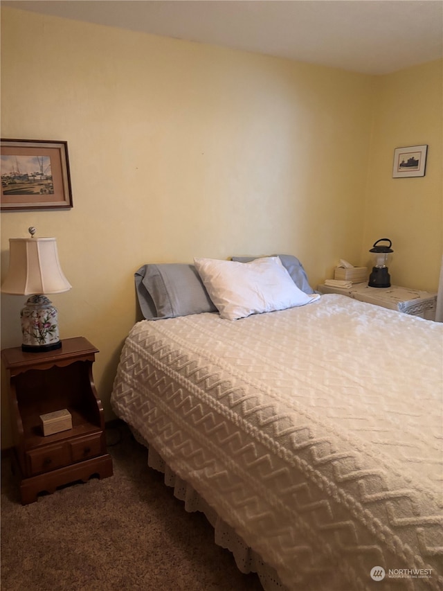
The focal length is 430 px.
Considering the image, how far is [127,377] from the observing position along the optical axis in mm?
2342

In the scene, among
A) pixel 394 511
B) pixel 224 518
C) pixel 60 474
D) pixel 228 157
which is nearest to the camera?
pixel 394 511

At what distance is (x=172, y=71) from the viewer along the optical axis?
99.8 inches

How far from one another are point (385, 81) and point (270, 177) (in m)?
1.28

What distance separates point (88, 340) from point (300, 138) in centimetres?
206

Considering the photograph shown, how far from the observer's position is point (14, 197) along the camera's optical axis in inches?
86.4

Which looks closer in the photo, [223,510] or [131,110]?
[223,510]

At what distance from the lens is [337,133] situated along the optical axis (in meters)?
3.32

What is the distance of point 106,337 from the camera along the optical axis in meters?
2.60

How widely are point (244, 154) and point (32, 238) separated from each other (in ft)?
5.01

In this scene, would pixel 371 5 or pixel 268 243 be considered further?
pixel 268 243

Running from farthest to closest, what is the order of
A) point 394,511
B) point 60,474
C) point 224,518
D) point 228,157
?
1. point 228,157
2. point 60,474
3. point 224,518
4. point 394,511

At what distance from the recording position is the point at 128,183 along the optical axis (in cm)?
251

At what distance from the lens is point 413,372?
1732mm

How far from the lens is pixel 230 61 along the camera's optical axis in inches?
107

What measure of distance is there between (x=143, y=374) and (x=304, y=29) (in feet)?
6.87

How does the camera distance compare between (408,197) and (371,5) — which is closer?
(371,5)

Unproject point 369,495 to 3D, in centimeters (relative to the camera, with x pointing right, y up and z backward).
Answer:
(39, -53, -113)

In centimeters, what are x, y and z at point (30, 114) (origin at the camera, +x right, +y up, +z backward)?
(-97, 92, -219)

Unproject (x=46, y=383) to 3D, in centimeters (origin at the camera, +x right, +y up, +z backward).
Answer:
(-97, -49, -238)

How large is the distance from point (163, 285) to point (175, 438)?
0.94 meters

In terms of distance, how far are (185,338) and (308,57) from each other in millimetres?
2114

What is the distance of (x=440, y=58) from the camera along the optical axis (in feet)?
9.63
